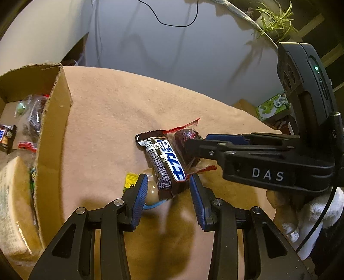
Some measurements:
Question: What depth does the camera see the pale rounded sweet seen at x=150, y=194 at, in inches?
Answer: 5.1in

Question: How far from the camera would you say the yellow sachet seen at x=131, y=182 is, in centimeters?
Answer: 13.8cm

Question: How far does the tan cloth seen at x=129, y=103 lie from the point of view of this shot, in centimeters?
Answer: 17.1cm

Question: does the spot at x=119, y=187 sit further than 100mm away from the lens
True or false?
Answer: true

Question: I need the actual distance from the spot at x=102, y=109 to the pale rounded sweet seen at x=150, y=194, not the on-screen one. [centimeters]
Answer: 12.1cm

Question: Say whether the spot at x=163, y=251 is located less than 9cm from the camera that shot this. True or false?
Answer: false

